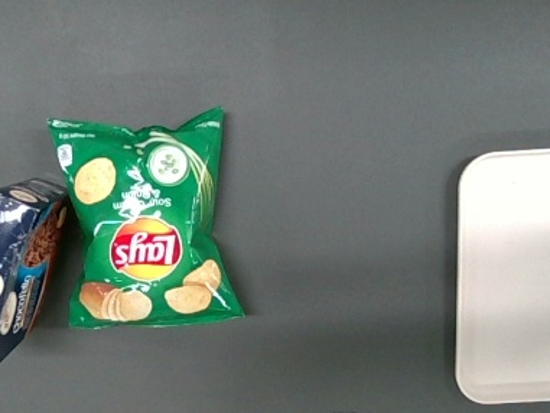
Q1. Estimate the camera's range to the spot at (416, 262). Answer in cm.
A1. roughly 57.1 cm

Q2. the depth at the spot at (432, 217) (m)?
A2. roughly 0.565 m

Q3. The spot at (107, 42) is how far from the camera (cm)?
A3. roughly 50.5 cm

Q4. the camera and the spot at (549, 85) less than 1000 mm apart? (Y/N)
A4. Y

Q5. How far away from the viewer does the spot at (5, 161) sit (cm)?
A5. roughly 50.5 cm

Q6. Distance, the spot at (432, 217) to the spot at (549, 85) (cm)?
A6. roughly 16.1 cm

